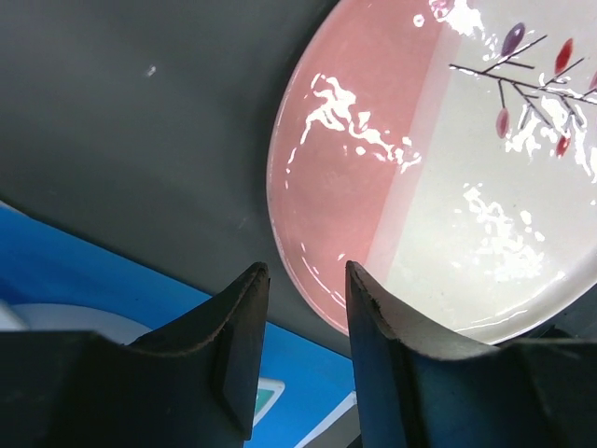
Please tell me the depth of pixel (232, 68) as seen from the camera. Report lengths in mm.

I'd say 141 millimeters.

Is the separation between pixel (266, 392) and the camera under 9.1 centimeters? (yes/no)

no

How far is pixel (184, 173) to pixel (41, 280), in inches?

That's roughly 3.3 inches.

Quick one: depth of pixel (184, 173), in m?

Approximately 0.156 meters.

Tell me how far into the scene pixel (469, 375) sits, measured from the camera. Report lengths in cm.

It's 4.0 centimeters away.

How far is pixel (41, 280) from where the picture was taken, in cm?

About 16.3 centimeters.

